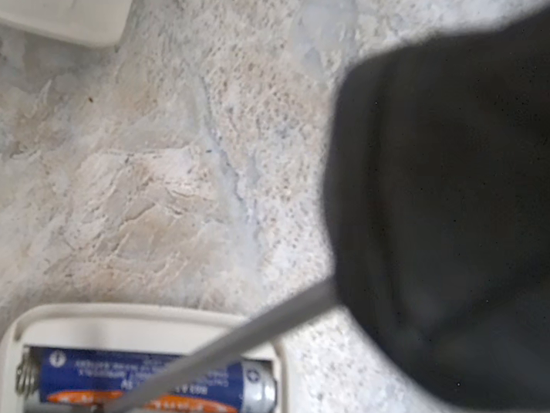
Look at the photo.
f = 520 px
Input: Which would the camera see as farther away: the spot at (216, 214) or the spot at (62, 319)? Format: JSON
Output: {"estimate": "spot at (216, 214)"}
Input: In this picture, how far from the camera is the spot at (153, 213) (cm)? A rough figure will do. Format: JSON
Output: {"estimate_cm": 11}
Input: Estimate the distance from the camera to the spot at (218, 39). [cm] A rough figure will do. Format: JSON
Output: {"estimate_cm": 12}
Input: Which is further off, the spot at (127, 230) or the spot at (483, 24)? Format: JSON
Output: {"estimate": "spot at (483, 24)"}
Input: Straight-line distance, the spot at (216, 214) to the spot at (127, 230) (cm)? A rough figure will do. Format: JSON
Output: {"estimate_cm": 2}
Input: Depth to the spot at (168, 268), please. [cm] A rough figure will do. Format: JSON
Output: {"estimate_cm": 11}
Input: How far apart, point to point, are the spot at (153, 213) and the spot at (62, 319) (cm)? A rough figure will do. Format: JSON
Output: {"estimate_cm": 3}
